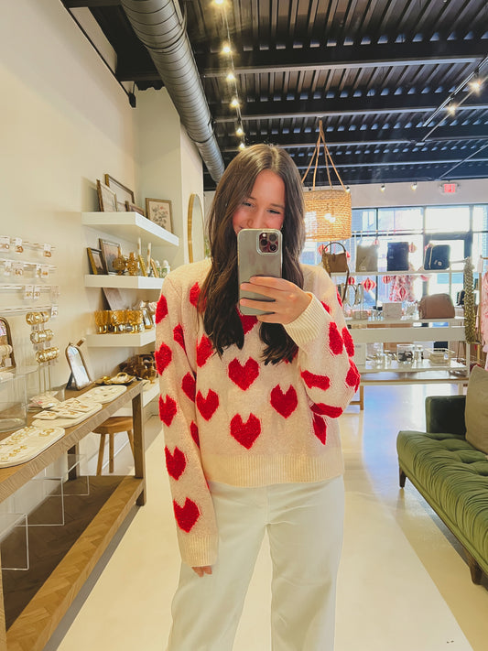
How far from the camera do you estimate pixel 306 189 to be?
8.62 meters

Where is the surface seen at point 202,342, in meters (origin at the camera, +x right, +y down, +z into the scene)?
(-0.09, 0.04, 0.94)

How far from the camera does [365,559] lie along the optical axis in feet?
6.79

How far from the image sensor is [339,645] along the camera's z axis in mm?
1544

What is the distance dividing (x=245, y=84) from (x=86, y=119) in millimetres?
2581

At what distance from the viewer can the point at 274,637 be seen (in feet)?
3.34

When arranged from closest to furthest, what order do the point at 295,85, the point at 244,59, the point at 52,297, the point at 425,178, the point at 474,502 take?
1. the point at 474,502
2. the point at 52,297
3. the point at 244,59
4. the point at 295,85
5. the point at 425,178

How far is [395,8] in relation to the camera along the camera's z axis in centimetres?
358

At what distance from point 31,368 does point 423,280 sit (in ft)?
29.6

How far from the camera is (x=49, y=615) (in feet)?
4.75

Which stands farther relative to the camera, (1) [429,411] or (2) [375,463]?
(2) [375,463]

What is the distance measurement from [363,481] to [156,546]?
4.86 ft

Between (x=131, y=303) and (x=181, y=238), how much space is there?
1.16m

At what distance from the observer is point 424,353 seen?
403cm

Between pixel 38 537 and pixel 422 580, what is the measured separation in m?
1.74

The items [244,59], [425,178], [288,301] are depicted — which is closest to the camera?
[288,301]

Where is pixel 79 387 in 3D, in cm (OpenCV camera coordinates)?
(-95, 36, 245)

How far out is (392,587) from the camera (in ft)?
6.13

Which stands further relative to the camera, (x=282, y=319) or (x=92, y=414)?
(x=92, y=414)

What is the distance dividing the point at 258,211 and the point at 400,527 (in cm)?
215

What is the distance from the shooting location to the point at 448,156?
7.80 metres

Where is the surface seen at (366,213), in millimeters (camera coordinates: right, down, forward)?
(2741, -2496, 9523)
